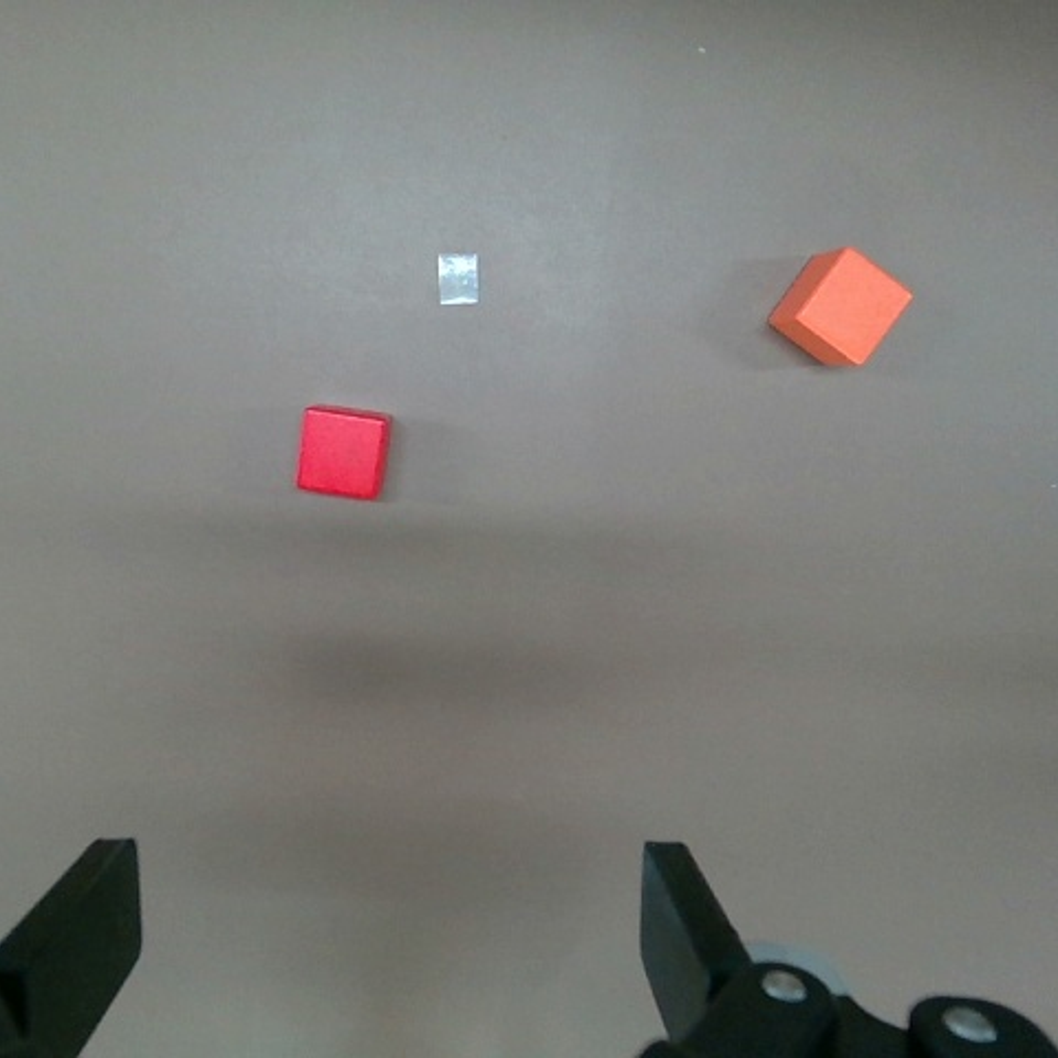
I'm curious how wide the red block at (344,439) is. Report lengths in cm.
roughly 5.2 cm
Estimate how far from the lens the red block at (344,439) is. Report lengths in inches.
Estimated at 19.9 in.
